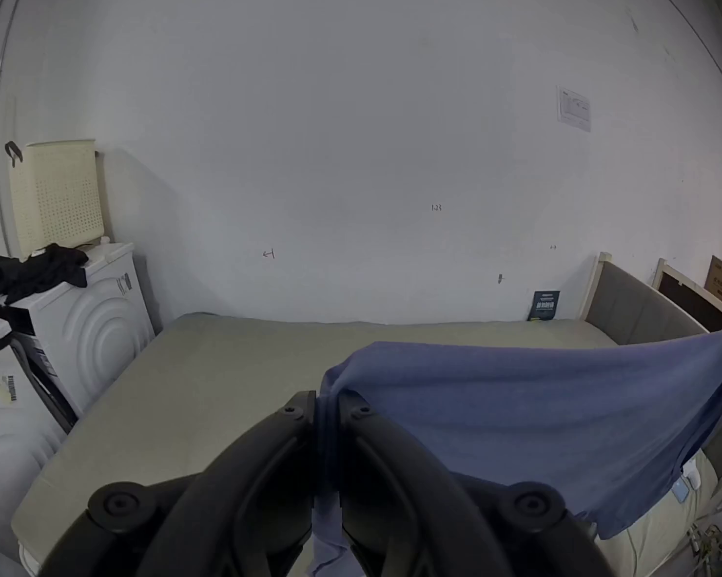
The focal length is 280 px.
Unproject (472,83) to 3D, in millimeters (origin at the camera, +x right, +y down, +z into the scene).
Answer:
(440, -742, 793)

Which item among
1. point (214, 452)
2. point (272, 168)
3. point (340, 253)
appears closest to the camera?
point (214, 452)

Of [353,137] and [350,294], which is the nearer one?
[353,137]

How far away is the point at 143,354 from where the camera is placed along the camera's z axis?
0.77m

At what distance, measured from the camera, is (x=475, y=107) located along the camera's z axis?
2.739 feet

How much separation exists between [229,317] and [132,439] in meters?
0.66

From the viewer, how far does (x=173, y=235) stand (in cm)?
98.0

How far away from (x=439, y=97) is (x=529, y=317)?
1.06m

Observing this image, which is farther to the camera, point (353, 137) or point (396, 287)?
point (396, 287)

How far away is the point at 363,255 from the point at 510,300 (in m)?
0.72

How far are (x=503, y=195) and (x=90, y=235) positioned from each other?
1.73m

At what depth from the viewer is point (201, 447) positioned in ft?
1.72

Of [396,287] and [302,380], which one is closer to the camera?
[302,380]

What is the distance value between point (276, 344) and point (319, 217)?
1.611ft

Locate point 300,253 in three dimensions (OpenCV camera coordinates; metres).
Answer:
(-0.232, -0.136, 1.044)

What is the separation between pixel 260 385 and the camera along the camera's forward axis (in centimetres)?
74.8

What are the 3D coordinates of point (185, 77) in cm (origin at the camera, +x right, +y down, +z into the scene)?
(-65.4, -82.1, 70.5)

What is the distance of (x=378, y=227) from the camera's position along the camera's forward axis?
39.96 inches

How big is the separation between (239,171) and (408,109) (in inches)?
25.86

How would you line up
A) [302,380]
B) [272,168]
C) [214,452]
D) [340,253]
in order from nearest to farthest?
[214,452], [302,380], [272,168], [340,253]

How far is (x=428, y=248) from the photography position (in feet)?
3.47

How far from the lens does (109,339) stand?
0.74 meters

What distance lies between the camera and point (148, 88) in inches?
27.39
